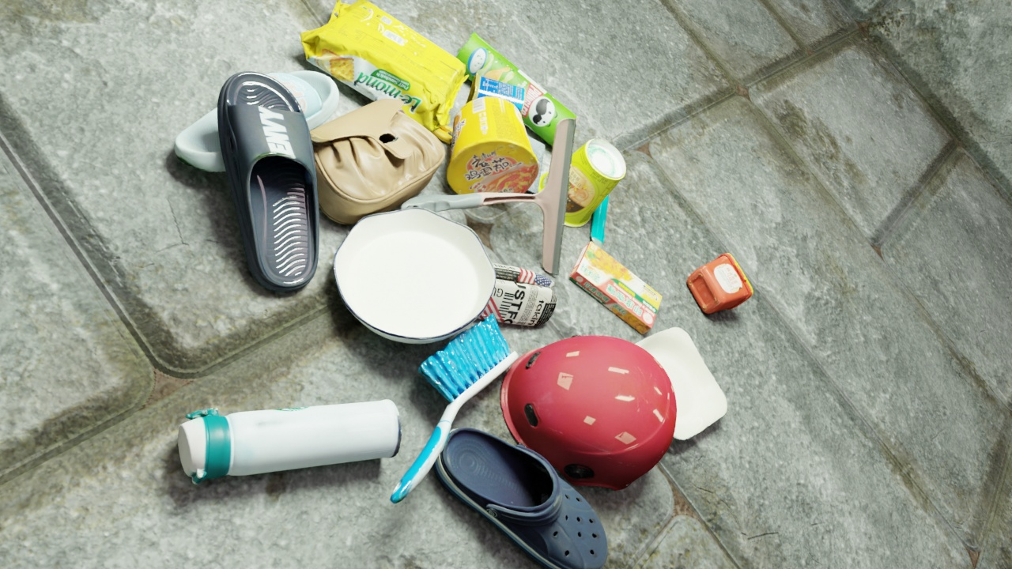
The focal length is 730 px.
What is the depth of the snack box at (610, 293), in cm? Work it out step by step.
Opposite edges: (578, 257), (655, 318)
True size across the view ≈ 16.0 cm
Apparent size = √((655 − 578)² + (318 − 257)²) = 98 px
Distance from the camera = focal length × true size ÷ apparent size = 730 × 16.0 ÷ 98 = 119.2 cm
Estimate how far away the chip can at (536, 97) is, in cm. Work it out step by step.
Opposite edges: (459, 49), (555, 129)
True size across the view ≈ 21.7 cm
Apparent size = √((555 − 459)² + (129 − 49)²) = 125 px
Distance from the camera = focal length × true size ÷ apparent size = 730 × 21.7 ÷ 125 = 126.7 cm
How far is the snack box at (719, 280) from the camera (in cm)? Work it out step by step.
Opposite edges: (694, 299), (743, 272)
True size across the view ≈ 9.8 cm
Apparent size = √((743 − 694)² + (299 − 272)²) = 56 px
Distance from the camera = focal length × true size ÷ apparent size = 730 × 9.8 ÷ 56 = 127.8 cm
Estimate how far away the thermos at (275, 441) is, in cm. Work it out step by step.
Opposite edges: (178, 450), (399, 421)
True size across the view ≈ 23.9 cm
Apparent size = √((399 − 178)² + (450 − 421)²) = 223 px
Distance from the camera = focal length × true size ÷ apparent size = 730 × 23.9 ÷ 223 = 78.2 cm
